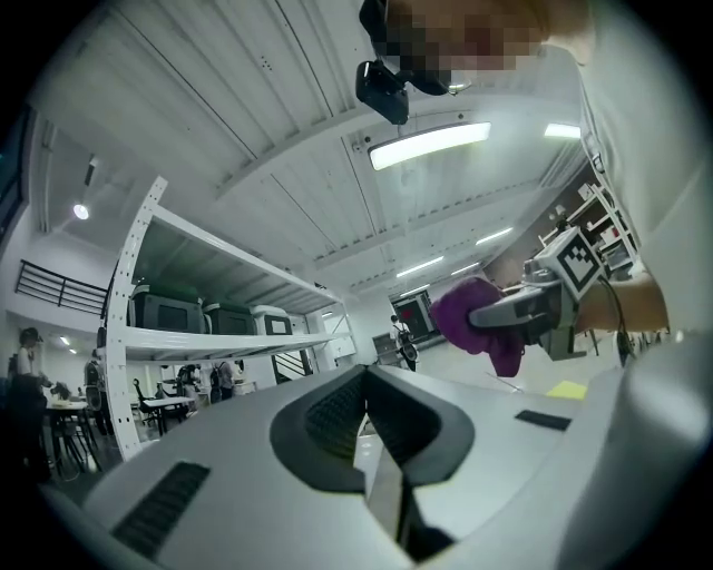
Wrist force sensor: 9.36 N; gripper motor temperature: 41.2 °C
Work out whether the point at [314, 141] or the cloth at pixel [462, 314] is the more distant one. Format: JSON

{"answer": "point at [314, 141]"}

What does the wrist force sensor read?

The wrist force sensor reads 9.36 N.

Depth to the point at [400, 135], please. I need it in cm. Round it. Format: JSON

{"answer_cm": 108}

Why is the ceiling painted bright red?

It isn't red; the ceiling is white.

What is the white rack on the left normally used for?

It is normally used for storing things on its shelves.

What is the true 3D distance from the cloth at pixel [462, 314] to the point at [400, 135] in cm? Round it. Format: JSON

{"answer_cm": 156}

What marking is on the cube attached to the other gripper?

It has a black and white square pattern, like a fiducial marker.

